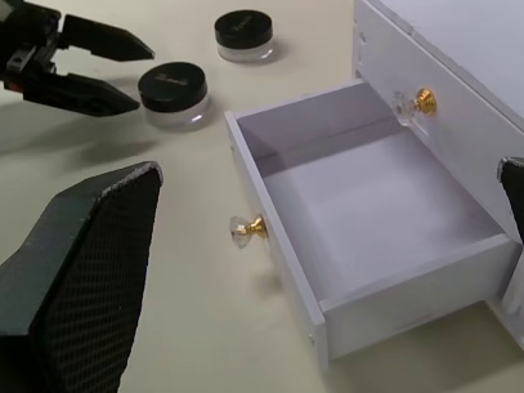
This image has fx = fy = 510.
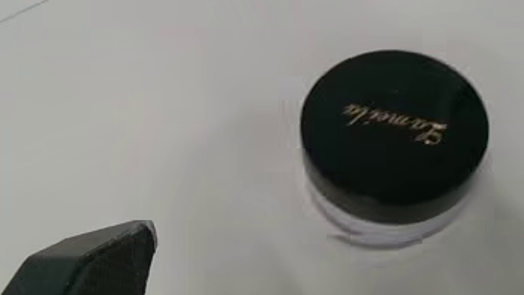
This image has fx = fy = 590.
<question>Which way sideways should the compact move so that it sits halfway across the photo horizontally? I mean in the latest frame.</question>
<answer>left</answer>
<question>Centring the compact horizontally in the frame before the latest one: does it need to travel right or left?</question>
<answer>right</answer>
